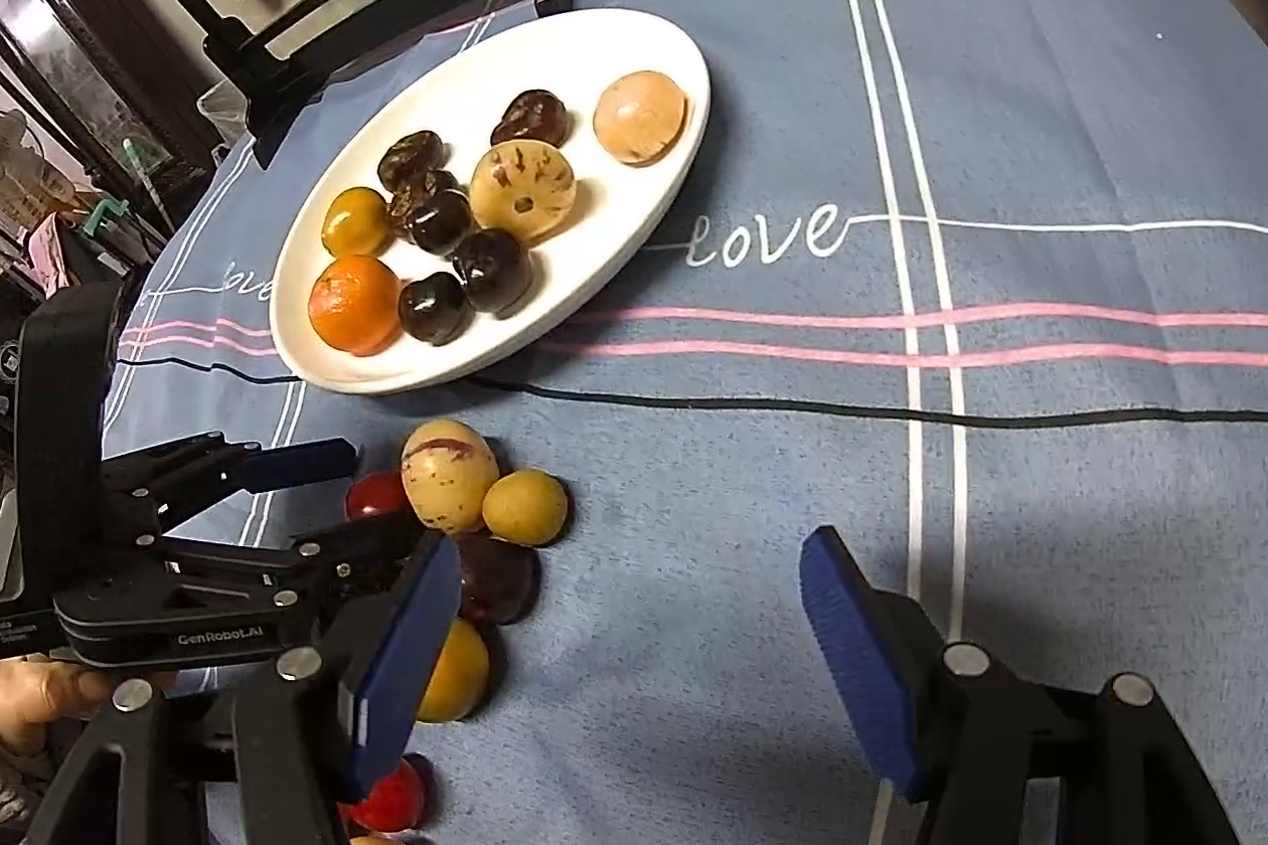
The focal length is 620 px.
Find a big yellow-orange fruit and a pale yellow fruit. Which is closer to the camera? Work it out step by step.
Big yellow-orange fruit: pixel (353, 293), depth ≈ 25.4 cm
Pale yellow fruit: pixel (527, 506), depth ≈ 19.4 cm
Depths: 19.4 < 25.4
Closer: pale yellow fruit
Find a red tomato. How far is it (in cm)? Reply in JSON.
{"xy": [392, 806], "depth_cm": 15.6}
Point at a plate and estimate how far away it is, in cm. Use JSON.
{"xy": [572, 56], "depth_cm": 32.4}
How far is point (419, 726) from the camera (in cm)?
18.6
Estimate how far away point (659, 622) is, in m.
0.175
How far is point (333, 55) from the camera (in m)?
0.491
